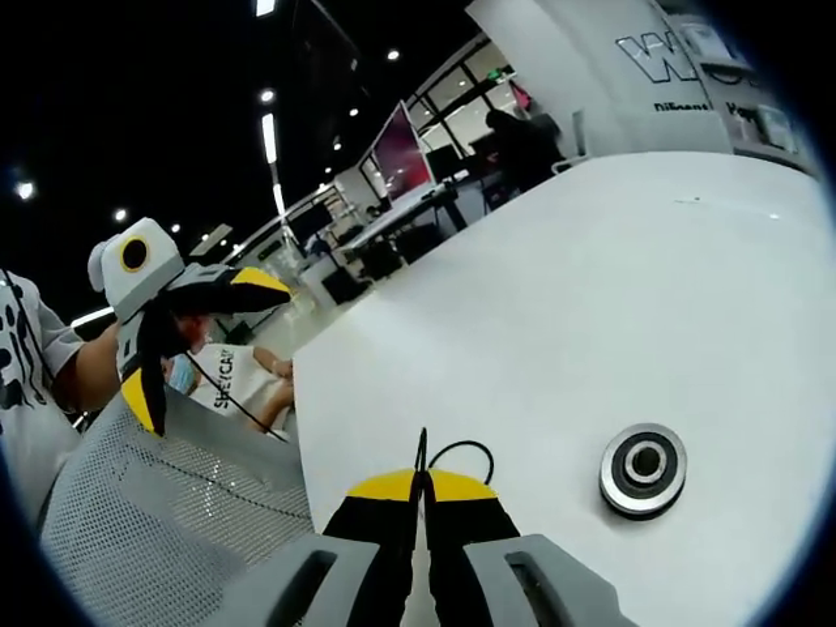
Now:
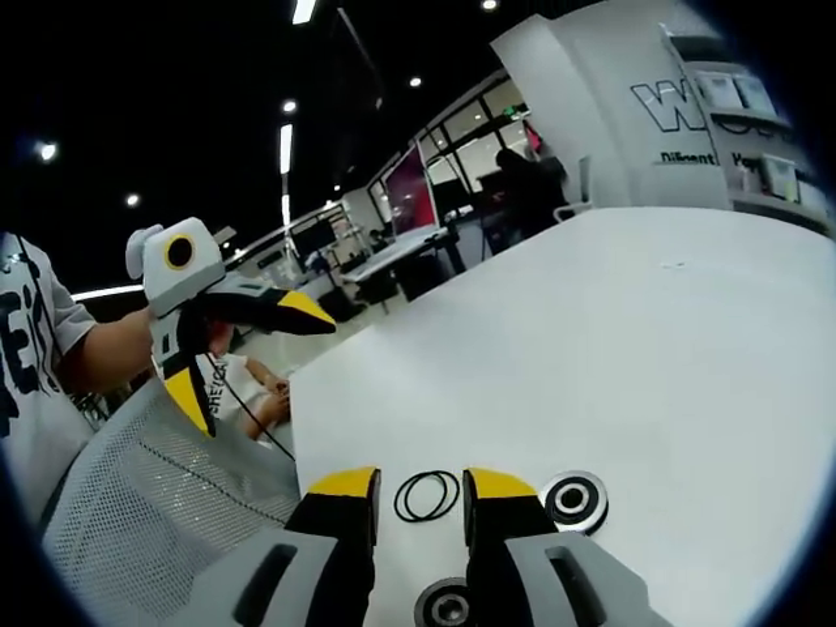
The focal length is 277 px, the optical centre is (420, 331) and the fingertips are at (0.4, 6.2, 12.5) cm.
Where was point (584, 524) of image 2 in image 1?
[662, 498]
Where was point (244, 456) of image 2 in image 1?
[244, 450]
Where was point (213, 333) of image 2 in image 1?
[188, 329]
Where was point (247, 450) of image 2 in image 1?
[245, 442]
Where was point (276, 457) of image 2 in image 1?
[280, 448]
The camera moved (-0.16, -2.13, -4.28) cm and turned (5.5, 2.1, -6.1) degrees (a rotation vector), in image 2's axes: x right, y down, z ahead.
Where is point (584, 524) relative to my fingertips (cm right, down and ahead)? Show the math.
In image 1: (662, 498)
Lens distortion: too large to triangulate
Depth by eye ≈ 9.9 cm
Right of the camera ≈ 8.5 cm
Down from the camera ≈ 10.0 cm
From the fingertips = (right, down, depth) - fingertips = (8.5, 10.0, 9.9) - (0.4, 6.2, 12.5) = (8.1, 3.8, -2.6) cm
Is that point where the fingertips would close? no
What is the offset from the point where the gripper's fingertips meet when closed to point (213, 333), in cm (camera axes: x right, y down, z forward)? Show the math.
In image 1: (188, 329)
Lens distortion: too large to triangulate
Depth by eye ≈ 21.0 cm
Right of the camera ≈ -19.7 cm
Down from the camera ≈ 0.2 cm
From the fingertips = (right, down, depth) - fingertips = (-19.7, 0.2, 21.0) - (0.4, 6.2, 12.5) = (-20.1, -6.0, 8.5) cm
Is that point where the fingertips would close? no
